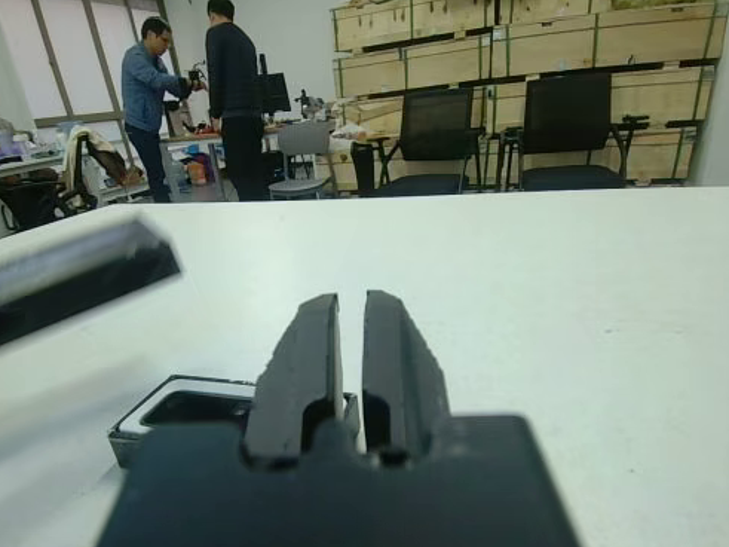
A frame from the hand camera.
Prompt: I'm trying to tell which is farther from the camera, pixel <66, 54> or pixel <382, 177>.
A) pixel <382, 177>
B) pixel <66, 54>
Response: B)

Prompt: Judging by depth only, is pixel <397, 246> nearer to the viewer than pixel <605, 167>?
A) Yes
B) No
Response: A)

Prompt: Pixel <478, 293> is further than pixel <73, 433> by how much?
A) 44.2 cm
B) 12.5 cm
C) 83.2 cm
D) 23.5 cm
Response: B)

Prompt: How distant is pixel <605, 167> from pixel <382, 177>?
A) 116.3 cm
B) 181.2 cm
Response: A)

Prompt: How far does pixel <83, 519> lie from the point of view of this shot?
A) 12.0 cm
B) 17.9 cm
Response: B)

